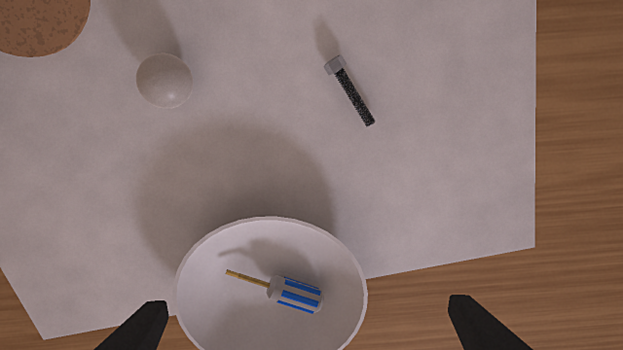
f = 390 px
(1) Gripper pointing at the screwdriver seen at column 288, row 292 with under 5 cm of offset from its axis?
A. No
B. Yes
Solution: A
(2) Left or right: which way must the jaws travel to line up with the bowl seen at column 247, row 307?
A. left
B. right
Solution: A
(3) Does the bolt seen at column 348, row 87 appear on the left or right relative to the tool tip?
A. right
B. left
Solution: A
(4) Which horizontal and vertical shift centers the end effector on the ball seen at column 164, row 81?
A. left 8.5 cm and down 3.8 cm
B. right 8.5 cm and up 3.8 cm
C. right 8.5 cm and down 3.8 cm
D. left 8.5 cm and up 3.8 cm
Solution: D
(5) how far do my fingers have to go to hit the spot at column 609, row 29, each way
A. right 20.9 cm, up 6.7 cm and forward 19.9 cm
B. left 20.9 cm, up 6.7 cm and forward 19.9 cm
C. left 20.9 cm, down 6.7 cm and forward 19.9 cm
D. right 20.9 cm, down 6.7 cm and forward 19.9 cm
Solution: A
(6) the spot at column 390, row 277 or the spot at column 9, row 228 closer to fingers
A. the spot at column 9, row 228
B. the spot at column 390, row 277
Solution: B
